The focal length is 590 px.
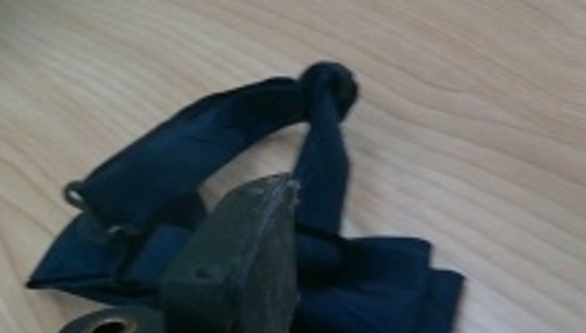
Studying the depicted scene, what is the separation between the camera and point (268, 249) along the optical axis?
0.279ft

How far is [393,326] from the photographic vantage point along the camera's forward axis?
0.14 m

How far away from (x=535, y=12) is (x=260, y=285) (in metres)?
0.18

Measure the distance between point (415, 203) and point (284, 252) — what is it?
0.08 m

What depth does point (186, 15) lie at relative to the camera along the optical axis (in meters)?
0.27

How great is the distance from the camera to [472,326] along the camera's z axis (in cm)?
14.1

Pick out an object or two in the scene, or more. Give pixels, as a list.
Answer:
- dark bow tie (369, 309)

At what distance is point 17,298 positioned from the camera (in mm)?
186

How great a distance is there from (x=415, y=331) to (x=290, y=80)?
9.3 centimetres

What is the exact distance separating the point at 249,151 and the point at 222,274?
0.13 meters

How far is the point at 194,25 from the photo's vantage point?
26.0cm

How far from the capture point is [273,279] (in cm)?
8.8

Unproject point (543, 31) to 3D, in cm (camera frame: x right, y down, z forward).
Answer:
(9.1, -5.0, 20.5)

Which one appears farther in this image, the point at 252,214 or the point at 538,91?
the point at 538,91

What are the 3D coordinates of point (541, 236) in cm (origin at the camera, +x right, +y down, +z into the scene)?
(6.7, 1.9, 15.1)

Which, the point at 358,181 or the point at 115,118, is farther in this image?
the point at 115,118

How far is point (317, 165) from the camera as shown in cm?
17.3

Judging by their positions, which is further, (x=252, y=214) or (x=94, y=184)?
(x=94, y=184)
